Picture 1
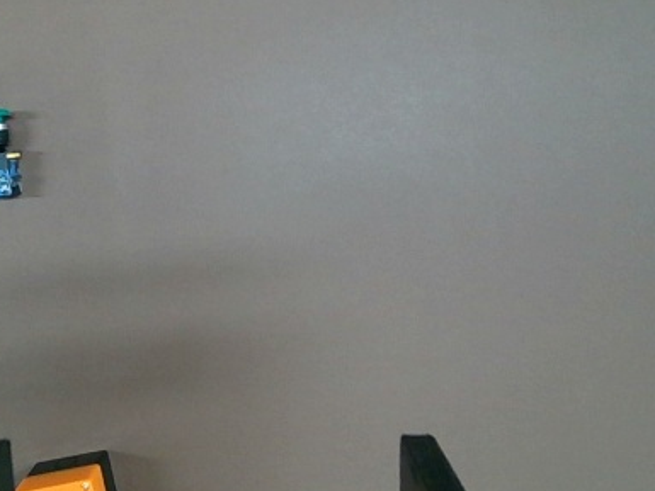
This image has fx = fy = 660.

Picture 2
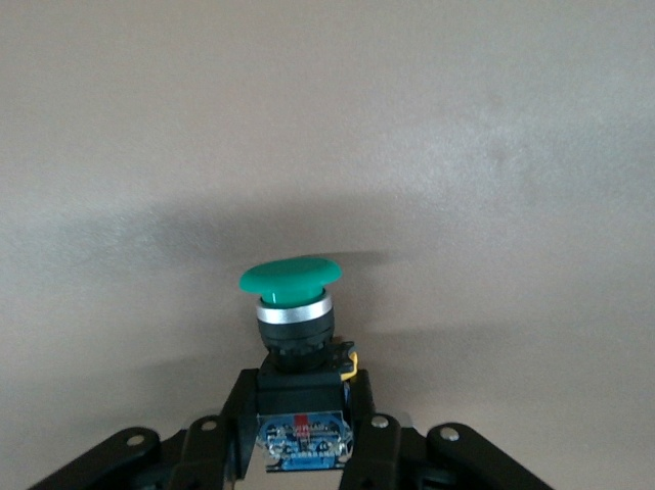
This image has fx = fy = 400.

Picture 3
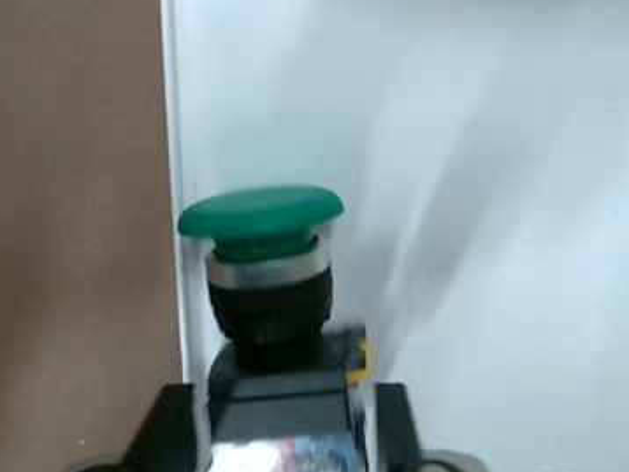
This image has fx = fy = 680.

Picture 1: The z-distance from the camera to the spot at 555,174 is 0.62 m.
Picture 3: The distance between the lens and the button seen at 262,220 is 0.15 m.
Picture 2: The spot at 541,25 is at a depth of 0.16 m.
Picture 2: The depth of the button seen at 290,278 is 0.15 m.
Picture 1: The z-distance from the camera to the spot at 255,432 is 0.62 m.
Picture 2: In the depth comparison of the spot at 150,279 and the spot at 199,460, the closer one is the spot at 199,460.
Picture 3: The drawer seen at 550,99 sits 0.20 m from the camera.
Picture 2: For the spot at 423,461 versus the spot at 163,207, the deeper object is the spot at 163,207.
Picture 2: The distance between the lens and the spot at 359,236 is 0.17 m.
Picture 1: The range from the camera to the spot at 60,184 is 0.58 m.
